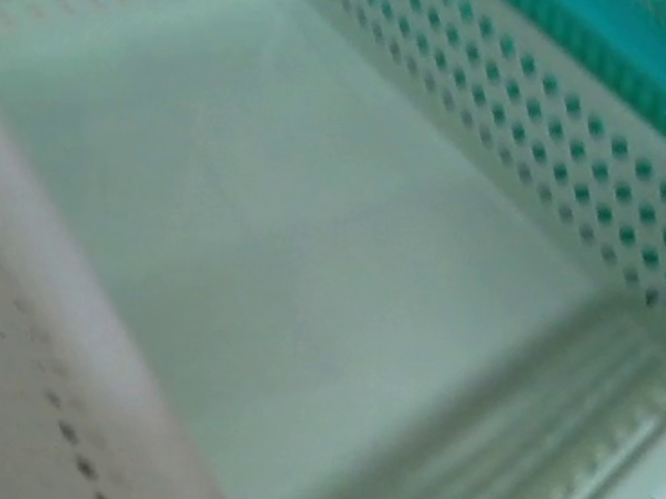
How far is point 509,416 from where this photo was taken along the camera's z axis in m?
0.300

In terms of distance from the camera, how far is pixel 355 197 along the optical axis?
0.355 m

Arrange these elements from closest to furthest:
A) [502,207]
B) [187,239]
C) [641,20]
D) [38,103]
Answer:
[187,239], [38,103], [502,207], [641,20]

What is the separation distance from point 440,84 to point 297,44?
9.3 cm

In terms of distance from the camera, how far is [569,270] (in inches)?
13.98

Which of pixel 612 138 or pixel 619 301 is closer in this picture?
pixel 612 138

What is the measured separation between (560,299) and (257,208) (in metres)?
0.152

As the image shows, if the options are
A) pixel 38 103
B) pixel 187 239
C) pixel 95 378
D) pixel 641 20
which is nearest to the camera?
pixel 95 378

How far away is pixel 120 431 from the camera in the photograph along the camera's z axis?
16.0cm

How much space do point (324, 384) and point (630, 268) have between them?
15.8 centimetres

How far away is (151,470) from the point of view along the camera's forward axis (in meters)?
0.156

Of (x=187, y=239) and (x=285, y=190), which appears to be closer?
(x=187, y=239)

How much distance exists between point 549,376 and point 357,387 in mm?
91

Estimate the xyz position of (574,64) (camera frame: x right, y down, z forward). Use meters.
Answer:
(0.109, -0.083, 0.324)

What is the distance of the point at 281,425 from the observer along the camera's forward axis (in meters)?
0.273

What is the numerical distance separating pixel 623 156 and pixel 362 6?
162mm

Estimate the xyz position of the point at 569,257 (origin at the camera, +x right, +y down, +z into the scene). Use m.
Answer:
(0.118, 0.004, 0.356)

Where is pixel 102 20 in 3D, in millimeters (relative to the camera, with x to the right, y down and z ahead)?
(-121, -119, 384)

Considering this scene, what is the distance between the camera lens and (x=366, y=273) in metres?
0.328

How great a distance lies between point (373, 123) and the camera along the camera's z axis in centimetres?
39.0

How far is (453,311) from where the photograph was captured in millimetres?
327

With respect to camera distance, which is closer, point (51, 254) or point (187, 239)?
point (51, 254)

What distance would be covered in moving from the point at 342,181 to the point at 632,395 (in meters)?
0.170
